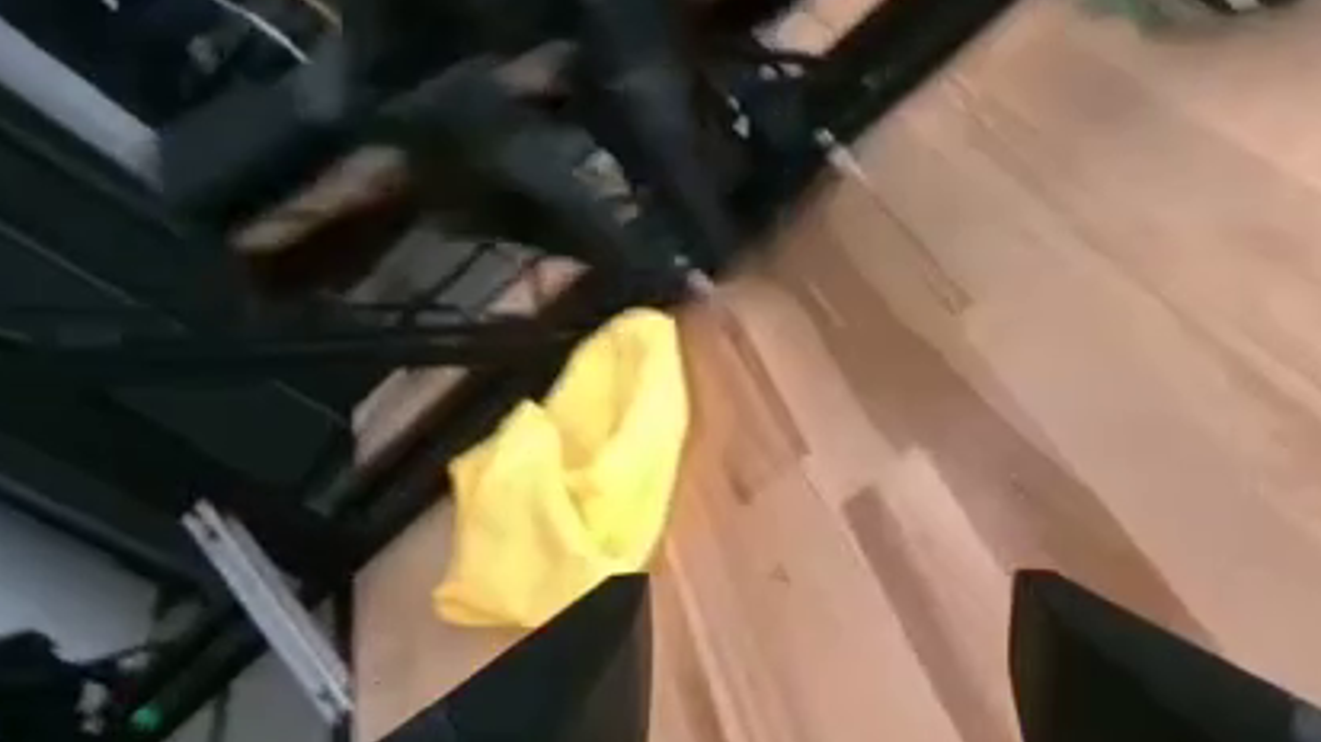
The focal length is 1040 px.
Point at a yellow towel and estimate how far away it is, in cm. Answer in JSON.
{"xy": [567, 484], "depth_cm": 54.0}
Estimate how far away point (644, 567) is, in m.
0.51
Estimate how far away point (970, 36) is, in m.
0.58
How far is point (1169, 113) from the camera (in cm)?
45.7
